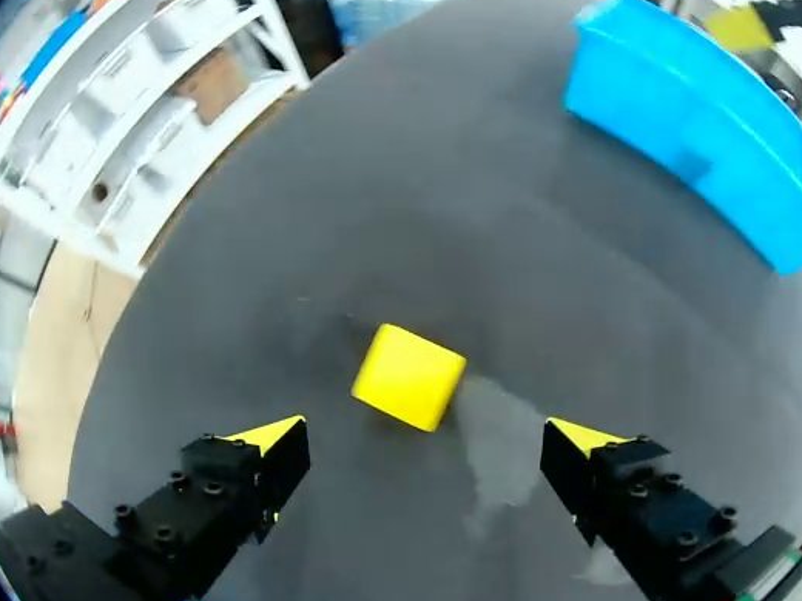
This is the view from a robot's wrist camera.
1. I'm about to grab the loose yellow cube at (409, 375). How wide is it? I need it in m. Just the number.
0.034
